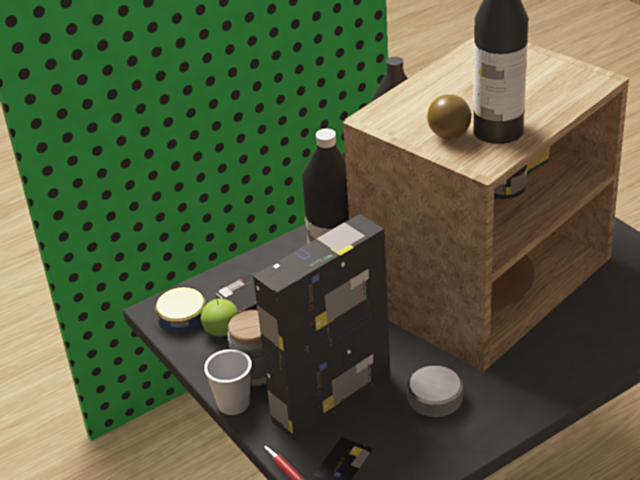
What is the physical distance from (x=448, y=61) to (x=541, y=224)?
0.31 metres

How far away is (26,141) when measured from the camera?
2.26 metres

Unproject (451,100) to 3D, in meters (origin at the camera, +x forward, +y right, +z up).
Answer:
(1.785, 0.192, 0.203)

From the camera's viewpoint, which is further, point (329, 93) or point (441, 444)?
point (329, 93)

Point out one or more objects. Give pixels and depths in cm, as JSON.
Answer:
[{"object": "card", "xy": [343, 460], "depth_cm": 181.5}, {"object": "can", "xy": [180, 310], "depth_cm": 205.8}]

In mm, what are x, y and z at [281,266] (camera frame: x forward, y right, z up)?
(1719, -54, -37)

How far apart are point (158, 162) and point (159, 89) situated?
0.528 feet

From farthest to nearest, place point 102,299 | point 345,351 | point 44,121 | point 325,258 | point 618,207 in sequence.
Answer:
point 618,207 → point 102,299 → point 44,121 → point 345,351 → point 325,258

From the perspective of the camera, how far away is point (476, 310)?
6.168ft

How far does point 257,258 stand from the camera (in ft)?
7.26

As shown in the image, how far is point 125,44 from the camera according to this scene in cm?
228.4

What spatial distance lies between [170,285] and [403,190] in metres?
0.92

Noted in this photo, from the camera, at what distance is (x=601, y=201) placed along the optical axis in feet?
6.82

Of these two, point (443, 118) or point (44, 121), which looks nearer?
point (443, 118)

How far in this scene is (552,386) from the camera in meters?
1.91

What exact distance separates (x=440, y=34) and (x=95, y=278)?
6.476ft

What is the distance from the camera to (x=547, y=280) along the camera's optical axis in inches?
82.20

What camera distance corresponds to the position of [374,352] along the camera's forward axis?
1893 mm
